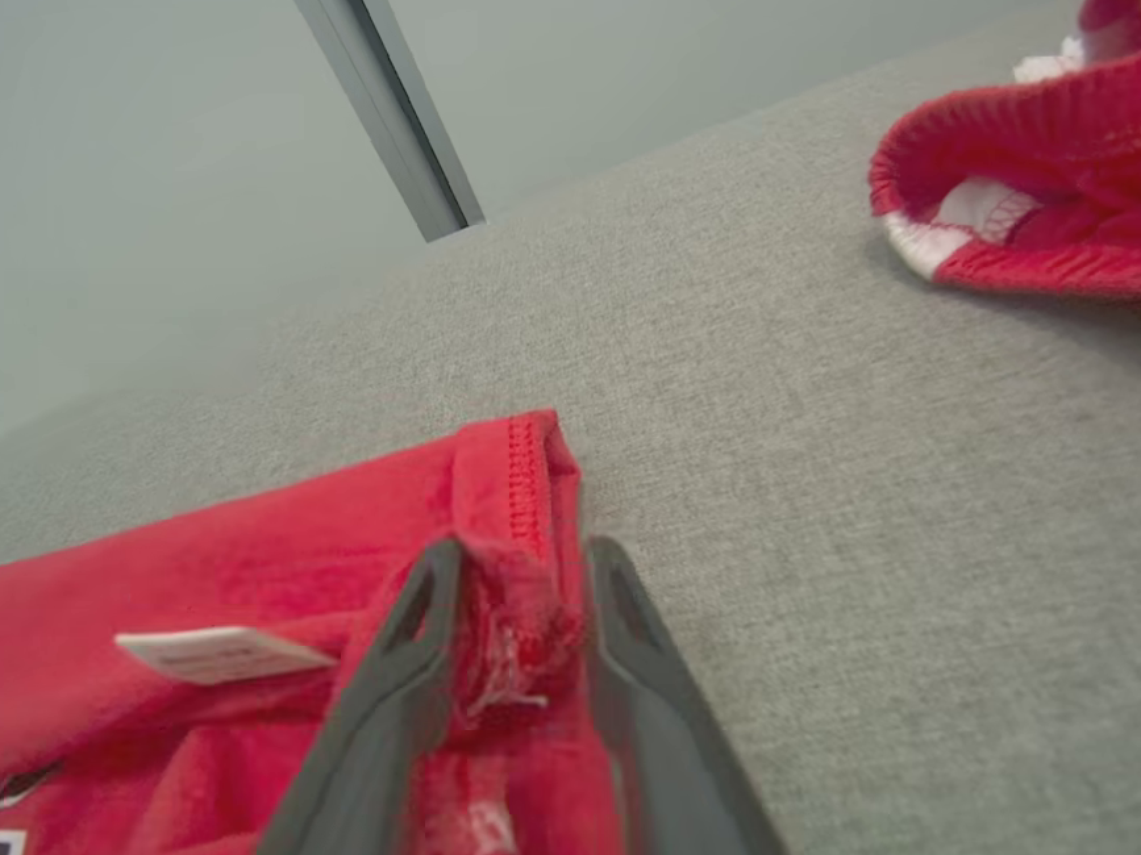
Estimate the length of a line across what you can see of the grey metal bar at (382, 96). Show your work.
True size ≈ 6.6 cm
Edge pixels: (356, 111), (420, 76)
Size in pixels = √((420 − 356)² + (111 − 76)²) = 73 px
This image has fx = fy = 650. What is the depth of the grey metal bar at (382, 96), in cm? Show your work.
Distance from the camera = focal length × true size ÷ size in pixels = 650 × 6.6 ÷ 73 = 58.8 cm
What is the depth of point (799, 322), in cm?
16.0
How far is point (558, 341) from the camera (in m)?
0.197
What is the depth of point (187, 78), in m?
0.570
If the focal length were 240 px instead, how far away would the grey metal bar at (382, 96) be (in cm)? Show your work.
Distance from the camera = focal length × true size ÷ size in pixels = 240 × 6.6 ÷ 73 = 21.7 cm
